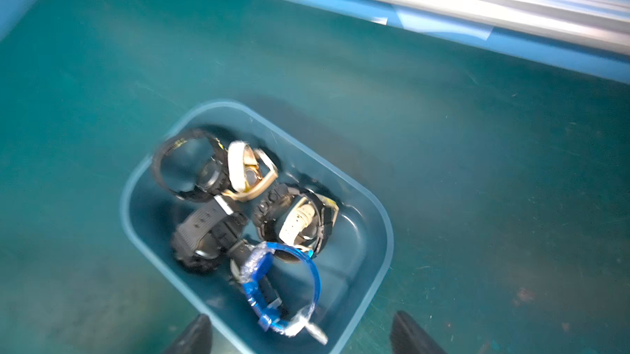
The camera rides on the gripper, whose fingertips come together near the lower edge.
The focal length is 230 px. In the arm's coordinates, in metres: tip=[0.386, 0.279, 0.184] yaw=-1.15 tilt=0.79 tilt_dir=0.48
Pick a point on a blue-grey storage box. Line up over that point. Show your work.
Blue-grey storage box: pixel (385, 230)
Spot straight below the gripper: (308, 308)
Error right in the image ~ 0.070 m
Error up in the image ~ 0.063 m
Image right, in the arm's axes = (cos(yaw), sin(yaw)) = (cos(-1.15), sin(-1.15)) = (0.408, -0.913)
Image up, in the arm's axes = (-sin(yaw), cos(yaw)) = (0.913, 0.408)
Move = error right * image right + error up * image up = 0.070 * (0.408, -0.913) + 0.063 * (0.913, 0.408) = (0.086, -0.038) m
Goal = tip + move = (0.386, 0.279) + (0.086, -0.038) = (0.472, 0.241) m
Distance to move = sqrt(0.086**2 + (-0.038)**2) = 0.094 m
Lined up before the move (within 0.02 m)? 0.094 >= 0.02, so no
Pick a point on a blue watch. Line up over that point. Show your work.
Blue watch: pixel (284, 284)
Spot straight below the gripper: (308, 308)
Error right in the image ~ -0.028 m
Error up in the image ~ 0.019 m
Image right, in the arm's axes = (cos(yaw), sin(yaw)) = (cos(-1.15), sin(-1.15)) = (0.408, -0.913)
Image up, in the arm's axes = (-sin(yaw), cos(yaw)) = (0.913, 0.408)
Move = error right * image right + error up * image up = -0.028 * (0.408, -0.913) + 0.019 * (0.913, 0.408) = (0.006, 0.033) m
Goal = tip + move = (0.386, 0.279) + (0.006, 0.033) = (0.392, 0.312) m
Distance to move = sqrt(0.006**2 + 0.033**2) = 0.034 m
Lined up before the move (within 0.02 m)? 0.034 >= 0.02, so no
